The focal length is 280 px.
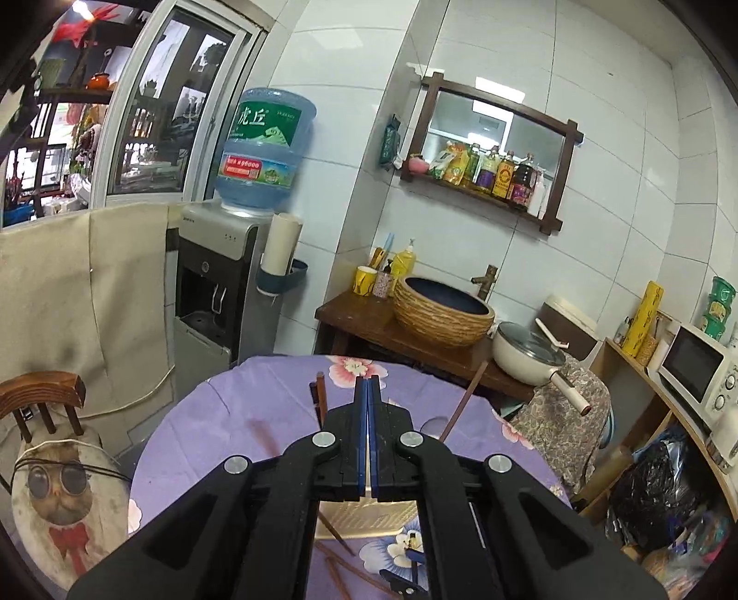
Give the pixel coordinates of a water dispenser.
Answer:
(217, 286)

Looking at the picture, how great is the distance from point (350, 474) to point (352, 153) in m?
0.94

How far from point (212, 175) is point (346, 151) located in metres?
0.50

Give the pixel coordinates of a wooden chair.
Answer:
(42, 397)

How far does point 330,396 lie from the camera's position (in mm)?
546

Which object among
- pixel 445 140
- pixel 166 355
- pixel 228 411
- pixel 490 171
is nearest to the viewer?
pixel 228 411

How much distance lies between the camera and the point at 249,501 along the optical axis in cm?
6.4

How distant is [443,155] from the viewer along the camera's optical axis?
102.9cm

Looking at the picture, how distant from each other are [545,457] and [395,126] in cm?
133.5

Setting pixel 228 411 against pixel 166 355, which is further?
pixel 166 355

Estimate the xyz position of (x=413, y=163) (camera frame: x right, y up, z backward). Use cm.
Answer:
(18.4, 61.3, -105.4)

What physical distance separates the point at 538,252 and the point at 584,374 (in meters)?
0.58

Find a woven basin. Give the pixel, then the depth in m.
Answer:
[443,314], 0.850 m

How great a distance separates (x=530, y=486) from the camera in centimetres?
5.6

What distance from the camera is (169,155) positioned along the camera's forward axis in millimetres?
670

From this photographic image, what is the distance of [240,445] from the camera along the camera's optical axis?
14.48 inches

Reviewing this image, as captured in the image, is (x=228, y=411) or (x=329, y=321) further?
(x=329, y=321)

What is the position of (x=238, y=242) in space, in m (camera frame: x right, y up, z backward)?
(-0.354, 0.187, -0.698)

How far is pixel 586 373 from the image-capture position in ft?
2.44

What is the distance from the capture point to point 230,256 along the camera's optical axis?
718 mm
